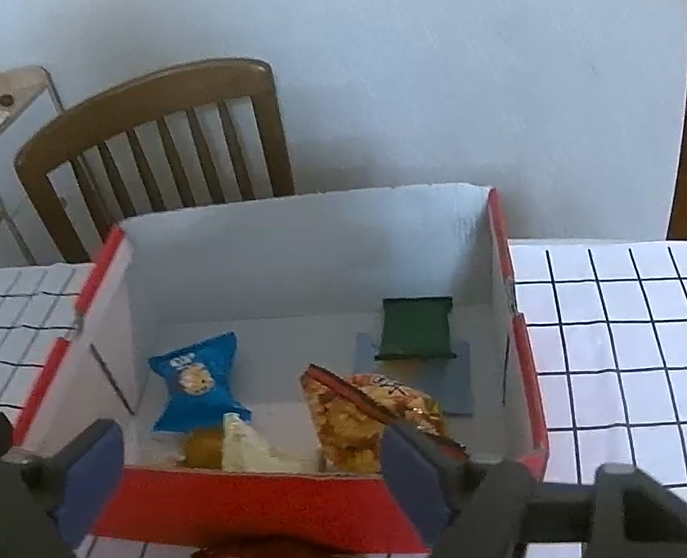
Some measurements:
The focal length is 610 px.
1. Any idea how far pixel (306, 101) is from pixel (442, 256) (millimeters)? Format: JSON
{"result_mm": 796}
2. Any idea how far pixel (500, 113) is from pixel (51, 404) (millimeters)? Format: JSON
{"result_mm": 1038}
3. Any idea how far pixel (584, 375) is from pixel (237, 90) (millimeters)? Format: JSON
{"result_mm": 767}
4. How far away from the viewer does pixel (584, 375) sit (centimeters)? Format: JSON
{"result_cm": 41.0}
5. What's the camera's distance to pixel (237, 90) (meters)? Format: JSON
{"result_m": 0.977}
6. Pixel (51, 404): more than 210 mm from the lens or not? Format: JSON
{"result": true}
